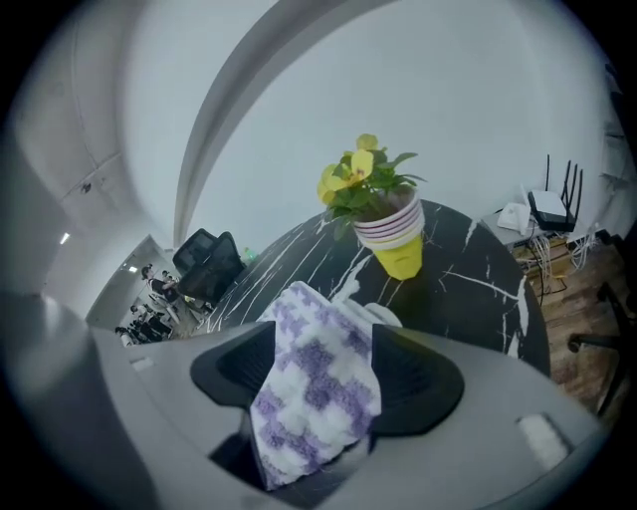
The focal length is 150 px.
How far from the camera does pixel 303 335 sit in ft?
0.658

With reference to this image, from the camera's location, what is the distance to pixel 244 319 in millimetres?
331

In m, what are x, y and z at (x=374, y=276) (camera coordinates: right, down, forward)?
(0.083, 0.040, 0.224)

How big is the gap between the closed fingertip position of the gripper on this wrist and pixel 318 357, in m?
0.101

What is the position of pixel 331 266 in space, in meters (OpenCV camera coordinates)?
(0.020, 0.031, 0.289)

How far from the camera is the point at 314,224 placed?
516 millimetres

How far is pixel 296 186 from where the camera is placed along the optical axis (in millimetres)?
813

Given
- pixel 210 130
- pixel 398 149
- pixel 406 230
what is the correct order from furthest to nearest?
pixel 210 130
pixel 398 149
pixel 406 230

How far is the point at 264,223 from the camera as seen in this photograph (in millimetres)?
1109

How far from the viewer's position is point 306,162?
701 mm

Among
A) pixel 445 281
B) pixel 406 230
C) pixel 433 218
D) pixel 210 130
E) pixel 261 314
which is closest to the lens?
pixel 406 230

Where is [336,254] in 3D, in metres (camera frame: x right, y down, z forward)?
(0.032, 0.008, 0.308)

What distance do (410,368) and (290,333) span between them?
0.201 meters

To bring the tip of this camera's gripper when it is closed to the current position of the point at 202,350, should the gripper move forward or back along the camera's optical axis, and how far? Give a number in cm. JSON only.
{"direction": "back", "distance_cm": 6.4}

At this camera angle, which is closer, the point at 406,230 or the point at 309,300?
the point at 406,230

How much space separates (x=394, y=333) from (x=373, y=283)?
153 mm

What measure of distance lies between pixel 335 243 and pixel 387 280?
16.0cm

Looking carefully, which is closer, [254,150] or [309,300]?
[309,300]

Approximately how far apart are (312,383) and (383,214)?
0.710ft

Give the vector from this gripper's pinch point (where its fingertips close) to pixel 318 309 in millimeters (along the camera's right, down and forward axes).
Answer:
(1, 39, 118)

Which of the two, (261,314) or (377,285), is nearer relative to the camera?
(377,285)

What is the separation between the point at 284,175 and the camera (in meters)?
0.785

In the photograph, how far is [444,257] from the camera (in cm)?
18.4

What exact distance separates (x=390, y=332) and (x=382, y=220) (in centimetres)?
10.4

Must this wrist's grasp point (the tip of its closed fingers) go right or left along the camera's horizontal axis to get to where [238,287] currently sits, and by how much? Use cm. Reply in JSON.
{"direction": "left", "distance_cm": 29.8}

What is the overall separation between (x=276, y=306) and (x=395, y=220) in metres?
0.264

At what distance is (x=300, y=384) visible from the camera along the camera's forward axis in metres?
0.147
